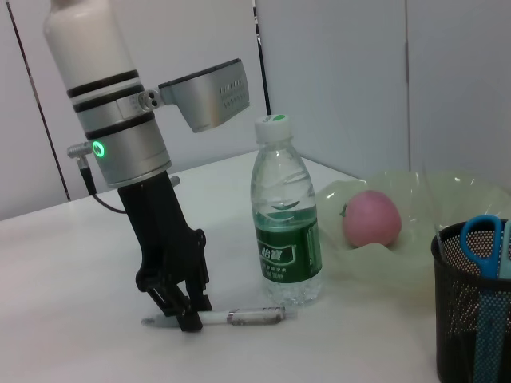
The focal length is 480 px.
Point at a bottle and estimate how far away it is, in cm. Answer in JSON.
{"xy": [284, 215], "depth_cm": 43.4}
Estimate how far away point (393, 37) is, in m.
0.60
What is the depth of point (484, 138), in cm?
52.1
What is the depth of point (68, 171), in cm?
88.2
